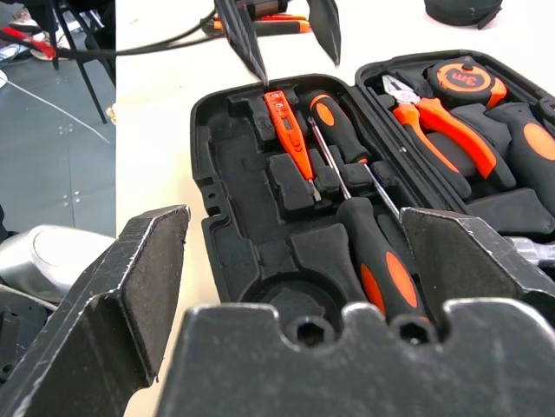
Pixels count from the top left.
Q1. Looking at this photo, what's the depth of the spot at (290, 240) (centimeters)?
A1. About 20.5 centimeters.

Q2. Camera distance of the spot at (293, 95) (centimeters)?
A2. About 30.1 centimeters.

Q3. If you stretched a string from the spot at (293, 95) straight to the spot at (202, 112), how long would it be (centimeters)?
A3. About 8.0 centimeters.

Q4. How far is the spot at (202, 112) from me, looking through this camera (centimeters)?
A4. About 29.0 centimeters.

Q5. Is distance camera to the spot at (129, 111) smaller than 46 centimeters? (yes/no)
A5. Yes.

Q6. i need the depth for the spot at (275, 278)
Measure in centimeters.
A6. About 19.6 centimeters.

